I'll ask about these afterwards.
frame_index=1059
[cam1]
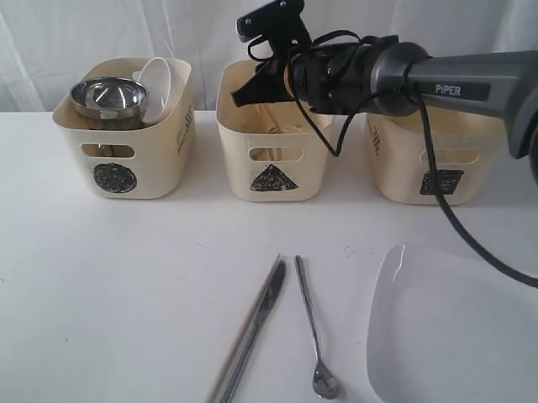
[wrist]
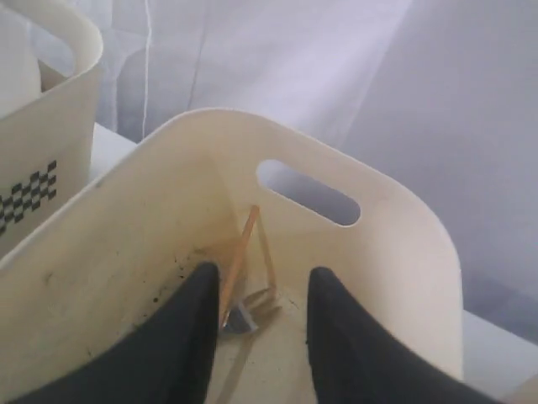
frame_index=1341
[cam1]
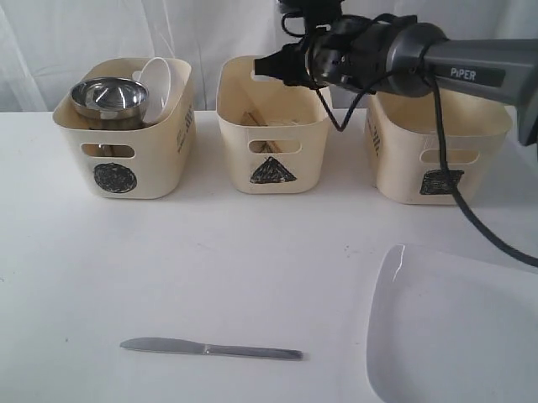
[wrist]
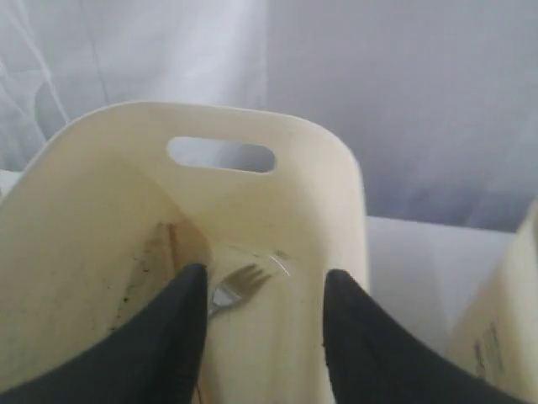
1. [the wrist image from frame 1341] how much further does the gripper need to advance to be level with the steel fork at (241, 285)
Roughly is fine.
20 cm
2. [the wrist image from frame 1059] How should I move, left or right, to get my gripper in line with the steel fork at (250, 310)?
left
